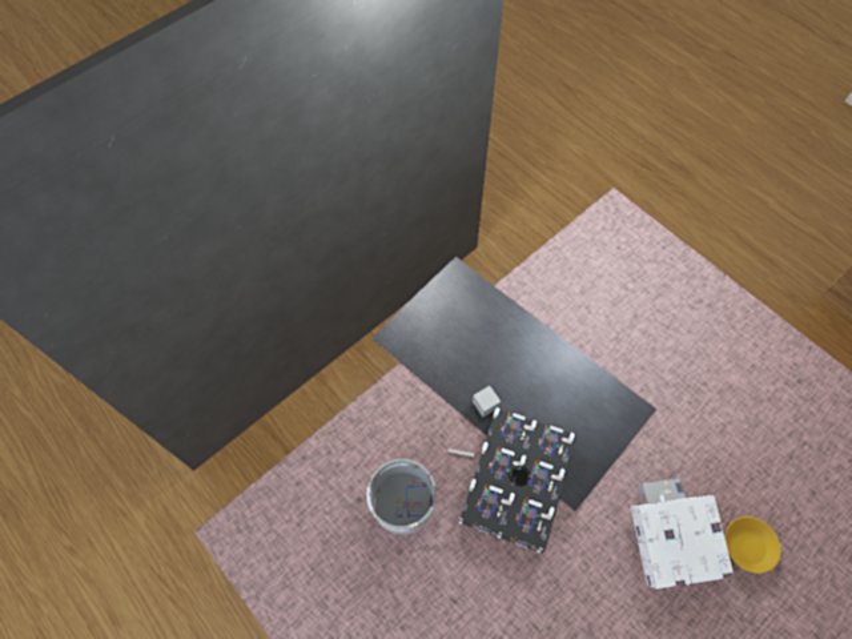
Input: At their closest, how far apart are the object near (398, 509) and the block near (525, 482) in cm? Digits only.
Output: 4
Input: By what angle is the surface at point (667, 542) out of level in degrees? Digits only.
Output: 11
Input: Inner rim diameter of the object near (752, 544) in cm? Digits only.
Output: 8
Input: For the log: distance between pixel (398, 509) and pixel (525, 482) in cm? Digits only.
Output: 21
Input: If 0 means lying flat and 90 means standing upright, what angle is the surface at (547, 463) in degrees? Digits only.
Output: 0
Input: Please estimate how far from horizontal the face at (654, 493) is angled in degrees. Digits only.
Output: 0
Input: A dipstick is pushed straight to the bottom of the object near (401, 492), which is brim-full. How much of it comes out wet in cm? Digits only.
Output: 7
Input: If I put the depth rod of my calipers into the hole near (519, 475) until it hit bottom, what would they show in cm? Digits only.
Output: 2
